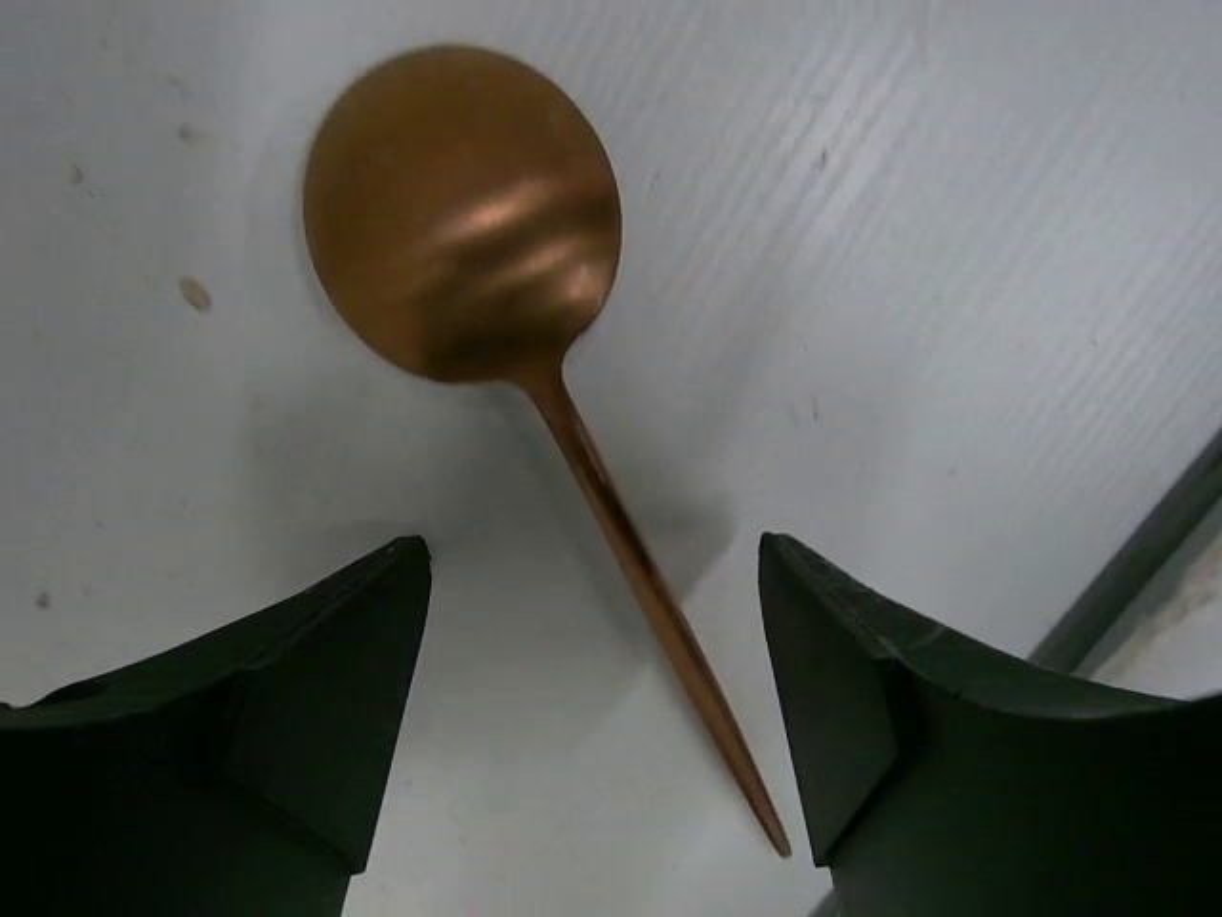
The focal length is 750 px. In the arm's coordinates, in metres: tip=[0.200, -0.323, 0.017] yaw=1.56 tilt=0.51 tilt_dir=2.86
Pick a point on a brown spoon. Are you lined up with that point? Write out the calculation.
Brown spoon: pixel (464, 195)
Where the gripper would land: (583, 535)
Offset right in the picture ≈ -0.018 m
Offset up in the picture ≈ 0.067 m
Picture right, in the arm's axes = (cos(yaw), sin(yaw)) = (cos(1.56), sin(1.56)) = (0.011, 1.000)
Picture up, in the arm's axes = (-sin(yaw), cos(yaw)) = (-1.000, 0.011)
Move = offset right * picture right + offset up * picture up = -0.018 * (0.011, 1.000) + 0.067 * (-1.000, 0.011) = (-0.067, -0.017) m
New position = tip + move = (0.200, -0.323) + (-0.067, -0.017) = (0.133, -0.340) m
Distance to move = sqrt((-0.067)^2 + (-0.017)^2) = 0.069 m
Lined up (within 0.02 m)? 0.069 >= 0.02, so no
